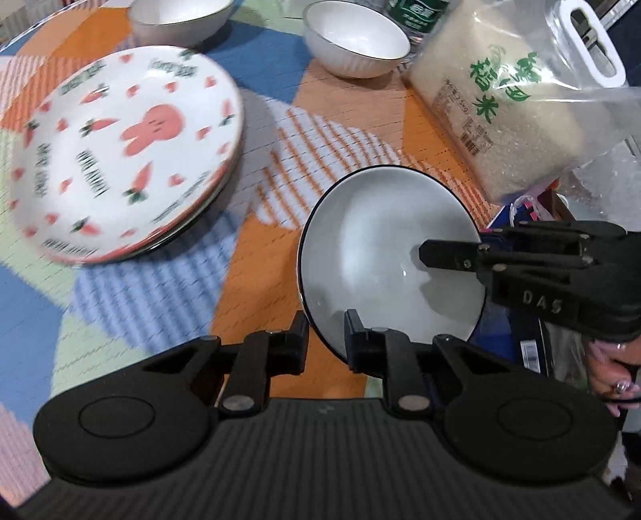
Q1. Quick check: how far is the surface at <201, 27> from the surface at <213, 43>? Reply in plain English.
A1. The Euclidean distance from the surface at <201, 27> to the surface at <213, 43> measures 5.6 cm.

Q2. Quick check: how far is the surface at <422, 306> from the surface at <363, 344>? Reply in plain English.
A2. The Euclidean distance from the surface at <422, 306> to the surface at <363, 344> measures 8.9 cm.

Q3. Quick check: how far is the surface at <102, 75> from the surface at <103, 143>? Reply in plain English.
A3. The Euclidean distance from the surface at <102, 75> to the surface at <103, 143> measures 7.8 cm.

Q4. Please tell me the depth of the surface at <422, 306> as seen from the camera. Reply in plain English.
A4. The camera sees the surface at <422, 306> at a depth of 17.8 cm.

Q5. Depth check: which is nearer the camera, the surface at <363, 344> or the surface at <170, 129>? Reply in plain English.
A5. Of the surface at <363, 344> and the surface at <170, 129>, the lower depth value goes to the surface at <363, 344>.

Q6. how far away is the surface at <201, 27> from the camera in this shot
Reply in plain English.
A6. The surface at <201, 27> lies at roughly 21.9 cm from the camera.

